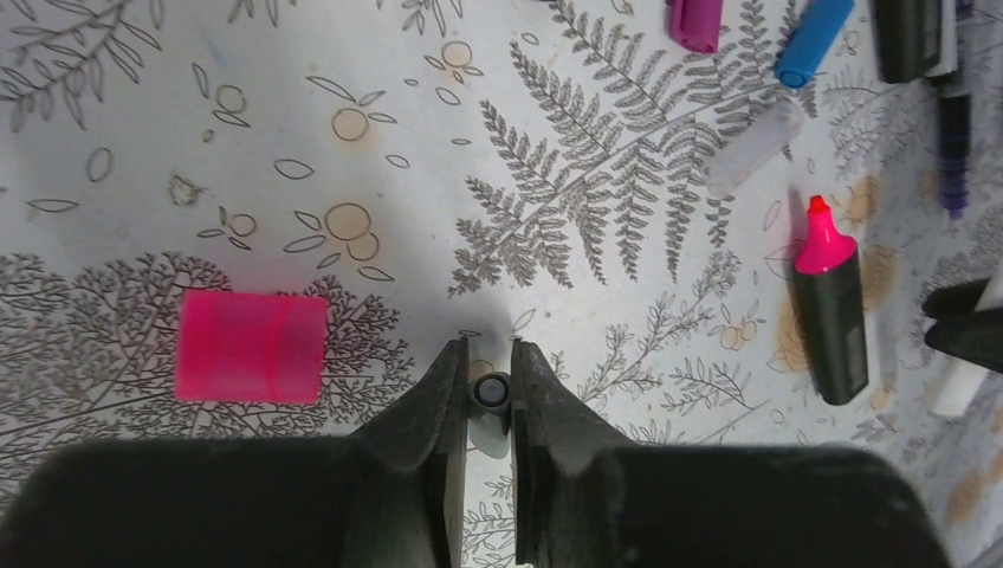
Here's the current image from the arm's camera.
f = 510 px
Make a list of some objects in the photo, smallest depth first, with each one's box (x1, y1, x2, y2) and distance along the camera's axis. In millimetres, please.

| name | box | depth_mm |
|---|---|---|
| pink plastic cap | [175, 290, 328, 405] | 114 |
| blue marker cap | [775, 0, 854, 89] | 174 |
| translucent plastic cap | [703, 101, 804, 198] | 176 |
| black marker | [872, 0, 941, 83] | 188 |
| pink highlighter | [794, 195, 868, 406] | 193 |

